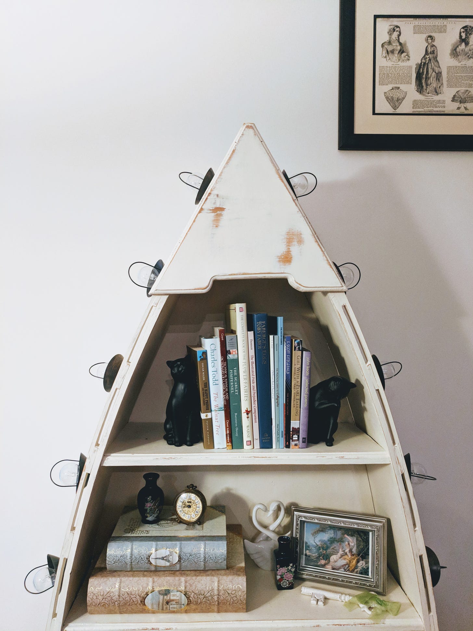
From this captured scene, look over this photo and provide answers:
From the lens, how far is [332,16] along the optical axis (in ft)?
3.96

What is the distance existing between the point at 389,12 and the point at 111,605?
173 cm

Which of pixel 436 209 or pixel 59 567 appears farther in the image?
pixel 436 209

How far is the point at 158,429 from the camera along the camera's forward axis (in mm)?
1105

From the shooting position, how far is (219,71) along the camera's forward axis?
120 centimetres

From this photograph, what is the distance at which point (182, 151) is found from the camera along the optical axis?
3.95ft

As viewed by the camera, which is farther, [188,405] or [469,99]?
[469,99]

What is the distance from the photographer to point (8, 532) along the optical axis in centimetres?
119

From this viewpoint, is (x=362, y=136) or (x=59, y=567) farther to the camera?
(x=362, y=136)

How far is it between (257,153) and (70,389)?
84 centimetres

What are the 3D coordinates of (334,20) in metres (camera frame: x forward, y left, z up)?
(1.21, -0.29, 0.87)

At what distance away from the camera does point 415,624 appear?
0.85m

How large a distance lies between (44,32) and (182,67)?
418 millimetres

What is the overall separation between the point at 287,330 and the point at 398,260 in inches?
15.7

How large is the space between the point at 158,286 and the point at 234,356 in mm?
236

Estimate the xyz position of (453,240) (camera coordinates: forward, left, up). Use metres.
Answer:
(1.23, -0.66, 0.23)

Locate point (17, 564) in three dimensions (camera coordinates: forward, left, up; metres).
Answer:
(1.18, 0.63, -0.72)

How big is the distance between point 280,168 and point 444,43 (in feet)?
2.05

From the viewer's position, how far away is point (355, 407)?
1078 millimetres

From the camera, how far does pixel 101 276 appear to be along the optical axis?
120cm

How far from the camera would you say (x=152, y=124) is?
1.21 m
